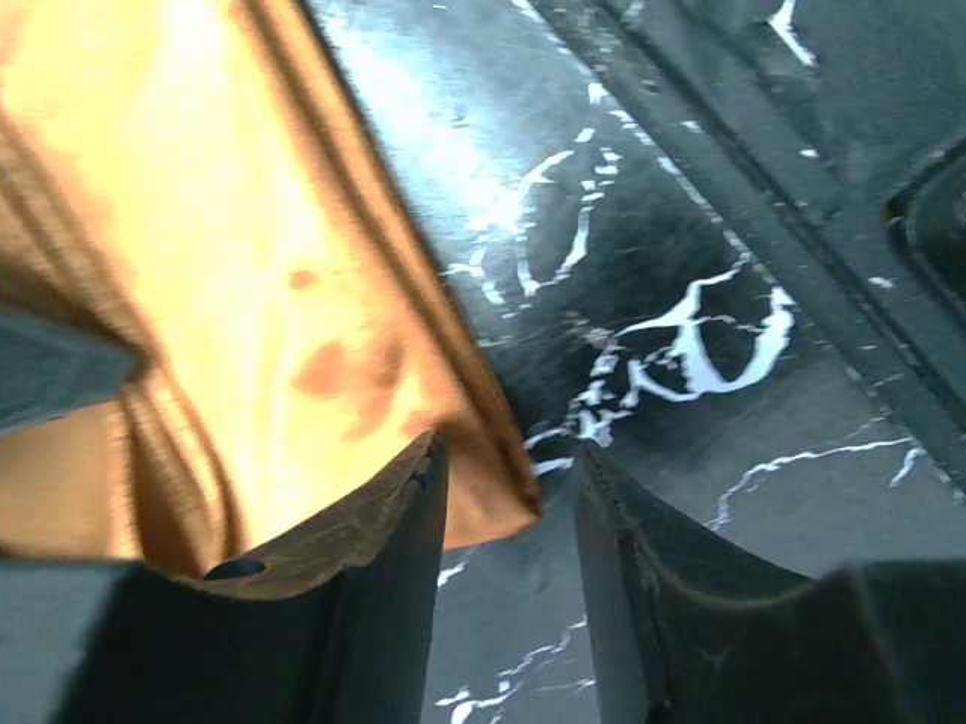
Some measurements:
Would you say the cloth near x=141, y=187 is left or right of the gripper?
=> Left, that's it.
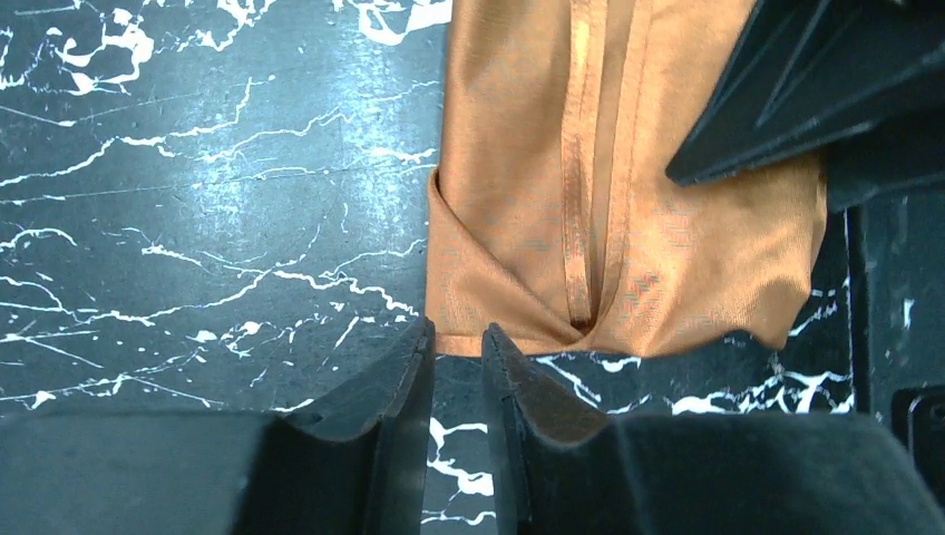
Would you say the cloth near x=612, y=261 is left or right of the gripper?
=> Right, that's it.
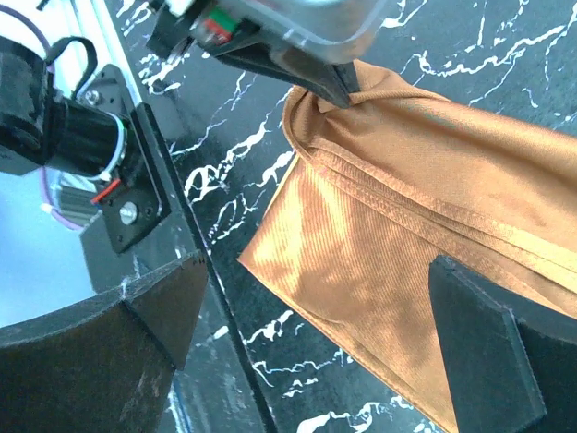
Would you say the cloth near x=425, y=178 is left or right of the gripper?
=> Right, that's it.
